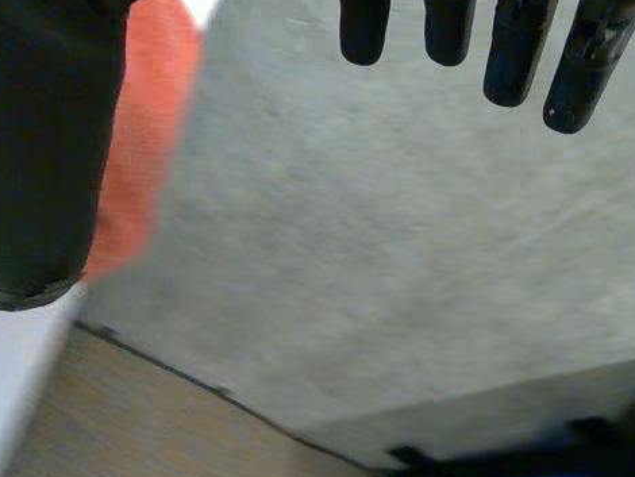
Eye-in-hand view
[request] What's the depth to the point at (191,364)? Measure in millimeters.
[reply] 1064 millimeters
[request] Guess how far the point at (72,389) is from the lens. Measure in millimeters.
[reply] 878 millimeters
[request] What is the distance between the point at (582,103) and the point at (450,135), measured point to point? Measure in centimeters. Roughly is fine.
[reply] 55 centimeters
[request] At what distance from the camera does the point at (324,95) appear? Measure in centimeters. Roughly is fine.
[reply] 63 centimeters
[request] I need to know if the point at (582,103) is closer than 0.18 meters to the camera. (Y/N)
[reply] Y
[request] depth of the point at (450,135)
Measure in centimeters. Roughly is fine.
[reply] 66 centimeters
